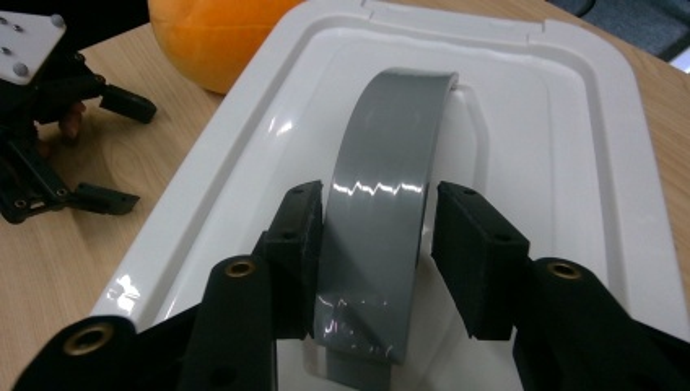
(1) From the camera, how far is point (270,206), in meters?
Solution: 0.143
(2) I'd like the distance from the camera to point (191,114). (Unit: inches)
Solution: 13.0
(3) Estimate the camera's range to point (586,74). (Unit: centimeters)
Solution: 16.5
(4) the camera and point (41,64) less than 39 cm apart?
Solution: Yes
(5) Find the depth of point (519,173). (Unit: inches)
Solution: 5.9
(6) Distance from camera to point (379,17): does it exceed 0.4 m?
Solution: No
